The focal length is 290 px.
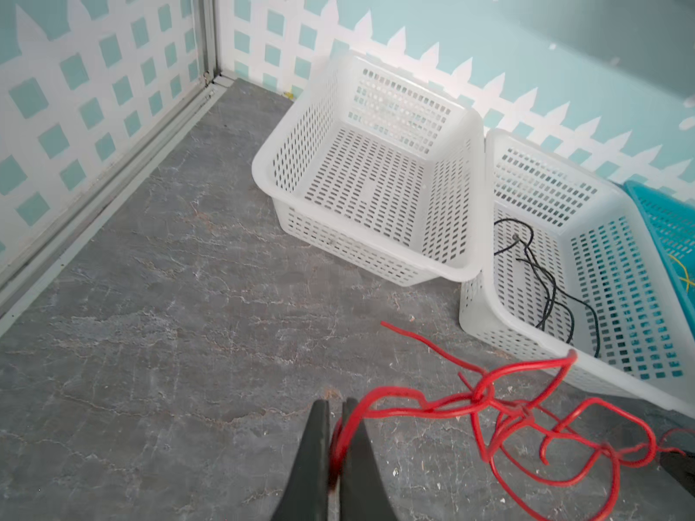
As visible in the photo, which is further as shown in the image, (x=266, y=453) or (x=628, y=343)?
(x=628, y=343)

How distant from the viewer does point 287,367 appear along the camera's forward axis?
30.6 cm

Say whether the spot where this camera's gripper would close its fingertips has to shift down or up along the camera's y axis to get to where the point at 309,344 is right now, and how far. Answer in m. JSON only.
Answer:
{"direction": "down", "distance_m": 0.039}

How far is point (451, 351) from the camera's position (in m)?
0.379

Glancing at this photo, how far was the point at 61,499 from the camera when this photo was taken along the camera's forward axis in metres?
0.208

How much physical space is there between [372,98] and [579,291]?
453 mm

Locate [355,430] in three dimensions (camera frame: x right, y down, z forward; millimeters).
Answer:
(2, 43, 80)

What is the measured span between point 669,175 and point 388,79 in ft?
1.809

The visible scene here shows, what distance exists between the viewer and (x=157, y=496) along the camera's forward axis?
227 millimetres

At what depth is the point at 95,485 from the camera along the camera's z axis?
0.217 meters

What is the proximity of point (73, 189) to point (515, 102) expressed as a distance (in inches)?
27.16

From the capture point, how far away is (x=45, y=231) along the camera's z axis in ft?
1.054

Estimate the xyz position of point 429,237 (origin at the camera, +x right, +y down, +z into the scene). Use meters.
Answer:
(0.114, -0.032, 0.422)

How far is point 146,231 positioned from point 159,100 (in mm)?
263

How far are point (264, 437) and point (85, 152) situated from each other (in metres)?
0.394

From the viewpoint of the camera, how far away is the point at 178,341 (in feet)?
0.929

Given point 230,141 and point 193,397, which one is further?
point 230,141

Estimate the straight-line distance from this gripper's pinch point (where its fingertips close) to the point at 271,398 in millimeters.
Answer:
218

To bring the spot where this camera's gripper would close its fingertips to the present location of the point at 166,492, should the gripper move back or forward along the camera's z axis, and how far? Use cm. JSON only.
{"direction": "forward", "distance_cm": 13.3}

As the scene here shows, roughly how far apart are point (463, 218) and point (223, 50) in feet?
1.706

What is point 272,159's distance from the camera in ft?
1.017

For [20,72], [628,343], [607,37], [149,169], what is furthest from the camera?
[607,37]

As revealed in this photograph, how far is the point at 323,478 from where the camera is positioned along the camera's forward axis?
6.6 cm

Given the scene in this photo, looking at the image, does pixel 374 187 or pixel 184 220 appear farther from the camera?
pixel 374 187

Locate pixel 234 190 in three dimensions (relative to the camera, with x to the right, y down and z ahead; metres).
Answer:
(-0.158, -0.092, 0.394)

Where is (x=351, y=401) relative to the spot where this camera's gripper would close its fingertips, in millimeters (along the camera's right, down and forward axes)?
(7, -4, 2)

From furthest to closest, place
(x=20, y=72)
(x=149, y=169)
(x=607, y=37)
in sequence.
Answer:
(x=607, y=37) → (x=149, y=169) → (x=20, y=72)
